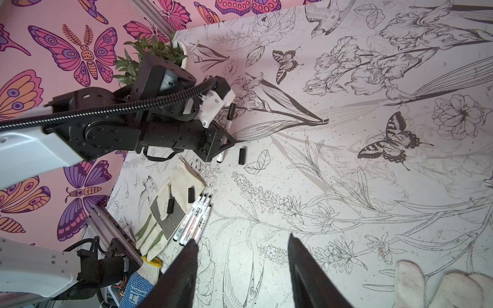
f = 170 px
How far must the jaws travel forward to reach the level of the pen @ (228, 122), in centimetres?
34.0 cm

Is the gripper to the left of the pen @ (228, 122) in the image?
No

